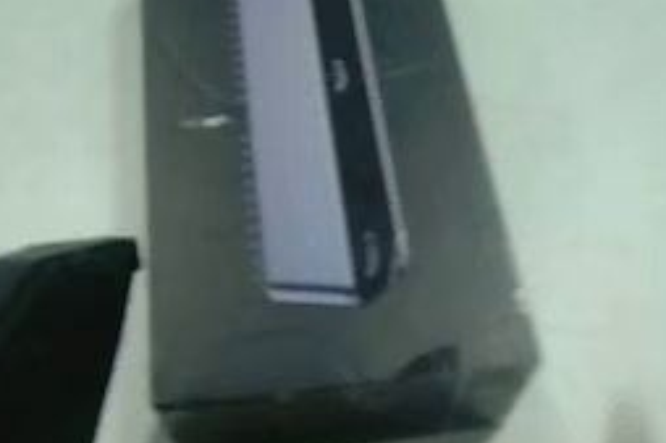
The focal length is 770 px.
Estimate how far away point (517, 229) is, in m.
0.148
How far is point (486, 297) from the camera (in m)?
0.112
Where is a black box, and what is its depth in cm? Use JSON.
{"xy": [334, 284], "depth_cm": 11.0}
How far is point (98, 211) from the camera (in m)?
0.140
